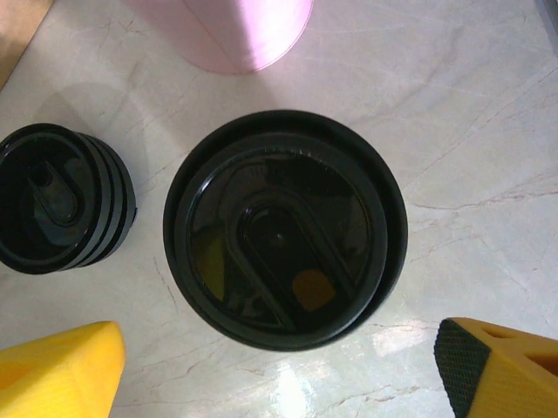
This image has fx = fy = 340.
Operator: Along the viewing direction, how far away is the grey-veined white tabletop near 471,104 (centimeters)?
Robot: Approximately 21.4 cm
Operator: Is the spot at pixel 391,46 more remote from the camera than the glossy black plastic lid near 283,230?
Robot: Yes
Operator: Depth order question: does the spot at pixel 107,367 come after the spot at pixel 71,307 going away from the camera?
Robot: No
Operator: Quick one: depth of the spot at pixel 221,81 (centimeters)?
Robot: Approximately 22.9 cm
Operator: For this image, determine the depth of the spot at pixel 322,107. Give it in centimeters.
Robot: Approximately 22.4 cm
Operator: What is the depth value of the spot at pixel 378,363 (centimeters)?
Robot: Approximately 23.9 cm
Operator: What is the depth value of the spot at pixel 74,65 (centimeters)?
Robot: Approximately 23.9 cm
